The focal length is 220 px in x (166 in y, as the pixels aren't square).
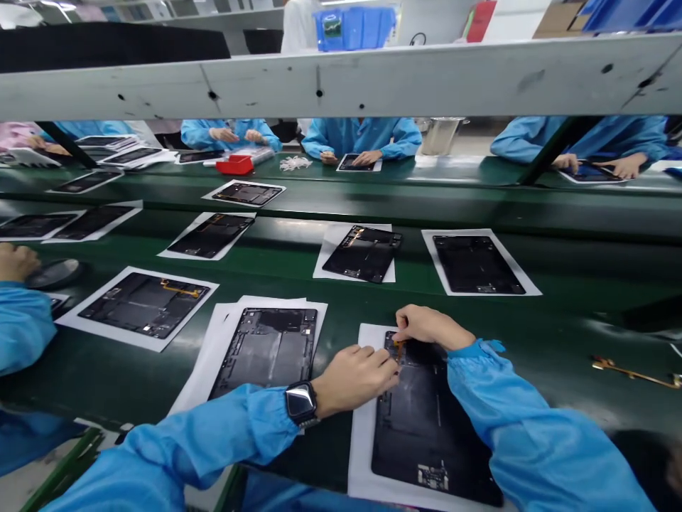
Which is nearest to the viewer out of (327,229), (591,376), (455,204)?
(591,376)

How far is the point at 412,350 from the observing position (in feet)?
1.303

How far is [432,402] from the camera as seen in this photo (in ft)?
1.098

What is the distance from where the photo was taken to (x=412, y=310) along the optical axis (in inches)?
14.90

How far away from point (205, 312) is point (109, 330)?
190mm

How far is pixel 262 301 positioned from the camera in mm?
474

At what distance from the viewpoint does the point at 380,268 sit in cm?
54.2

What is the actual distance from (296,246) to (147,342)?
1.362 ft

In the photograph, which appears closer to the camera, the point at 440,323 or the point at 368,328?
the point at 440,323

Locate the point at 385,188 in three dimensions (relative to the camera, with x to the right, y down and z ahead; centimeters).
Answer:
(18.9, -37.8, 94.7)

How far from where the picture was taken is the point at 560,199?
82.4 centimetres

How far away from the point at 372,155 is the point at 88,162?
1254 mm

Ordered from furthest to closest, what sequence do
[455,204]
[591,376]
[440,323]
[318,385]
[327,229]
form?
[455,204]
[327,229]
[591,376]
[440,323]
[318,385]

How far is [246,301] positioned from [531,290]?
0.626 meters

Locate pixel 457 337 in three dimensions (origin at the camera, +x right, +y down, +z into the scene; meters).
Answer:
(0.162, 0.151, 0.306)

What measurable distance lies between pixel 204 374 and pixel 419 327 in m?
0.377

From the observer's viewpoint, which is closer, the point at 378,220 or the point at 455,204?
the point at 378,220

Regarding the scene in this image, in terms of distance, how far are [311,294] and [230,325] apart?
18.1cm

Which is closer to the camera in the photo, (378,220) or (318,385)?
(318,385)

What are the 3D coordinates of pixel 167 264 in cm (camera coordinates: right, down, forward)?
(-46.5, 3.0, 57.8)

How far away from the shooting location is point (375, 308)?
0.455m

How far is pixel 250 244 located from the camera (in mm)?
631

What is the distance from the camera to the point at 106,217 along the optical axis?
0.740 meters
